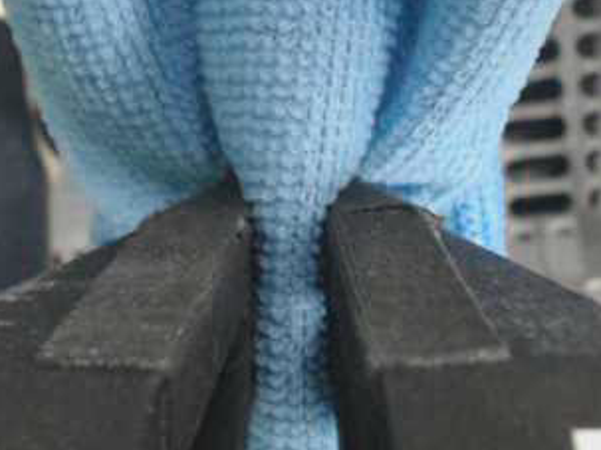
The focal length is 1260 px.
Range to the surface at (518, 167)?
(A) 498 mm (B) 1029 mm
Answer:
A
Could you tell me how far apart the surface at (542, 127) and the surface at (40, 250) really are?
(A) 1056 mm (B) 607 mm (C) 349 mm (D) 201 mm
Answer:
D
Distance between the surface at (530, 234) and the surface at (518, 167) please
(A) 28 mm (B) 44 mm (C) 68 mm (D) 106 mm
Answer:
A
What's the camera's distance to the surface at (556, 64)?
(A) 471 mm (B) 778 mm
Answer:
A
